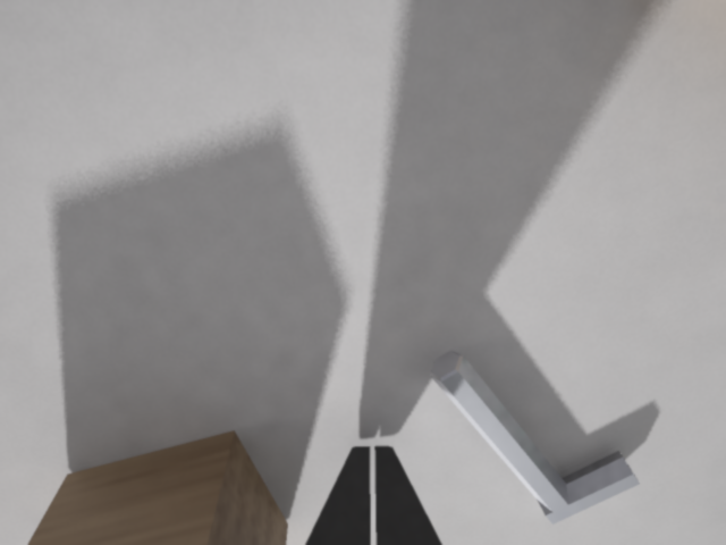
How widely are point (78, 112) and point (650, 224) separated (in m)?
0.111

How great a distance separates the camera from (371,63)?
0.090 meters

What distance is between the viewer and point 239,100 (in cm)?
9.2

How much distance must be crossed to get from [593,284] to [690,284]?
0.070 feet

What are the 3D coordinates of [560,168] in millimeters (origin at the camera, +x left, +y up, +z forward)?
(-38, 20, 100)

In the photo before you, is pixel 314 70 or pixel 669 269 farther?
pixel 669 269

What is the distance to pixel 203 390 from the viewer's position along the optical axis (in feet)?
0.399

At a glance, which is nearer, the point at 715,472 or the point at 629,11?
the point at 629,11

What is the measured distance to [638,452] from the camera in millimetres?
137

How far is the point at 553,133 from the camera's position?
0.097m

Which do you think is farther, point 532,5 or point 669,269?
point 669,269

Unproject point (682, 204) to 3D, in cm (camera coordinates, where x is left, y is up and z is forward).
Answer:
(-6.4, 1.4, 10.5)

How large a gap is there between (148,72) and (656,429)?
14.2cm

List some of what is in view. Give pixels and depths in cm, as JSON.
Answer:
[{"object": "hex key", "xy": [522, 450], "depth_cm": 12.4}]

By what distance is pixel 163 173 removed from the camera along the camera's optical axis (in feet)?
0.319

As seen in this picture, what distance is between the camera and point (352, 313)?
0.113m

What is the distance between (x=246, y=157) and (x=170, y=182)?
1.5 cm

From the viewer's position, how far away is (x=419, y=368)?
0.121m
